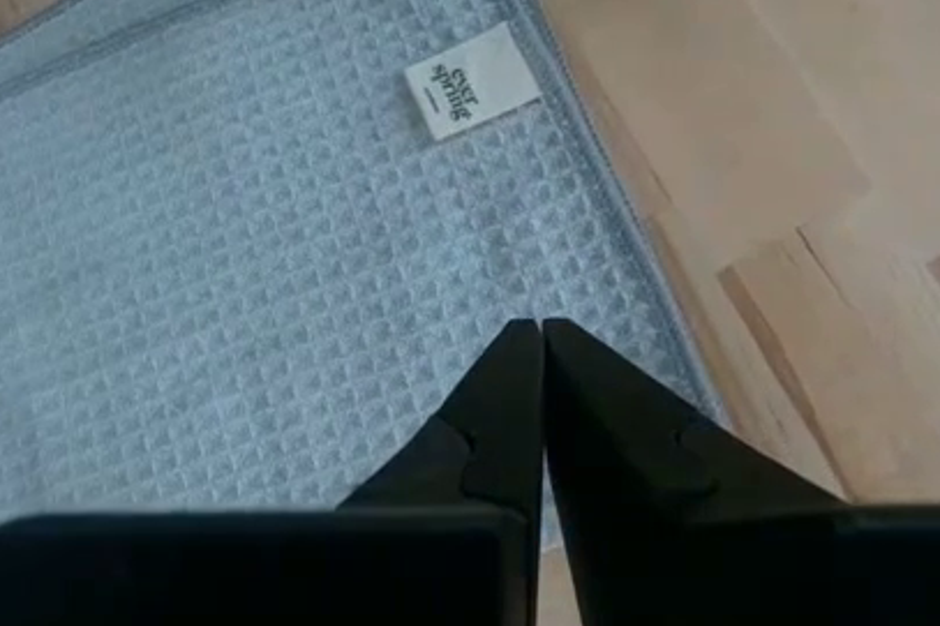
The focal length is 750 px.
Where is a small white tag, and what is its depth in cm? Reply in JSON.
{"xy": [472, 82], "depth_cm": 21.5}
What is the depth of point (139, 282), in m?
0.219
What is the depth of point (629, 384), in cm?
8.2
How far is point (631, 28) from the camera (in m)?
0.216
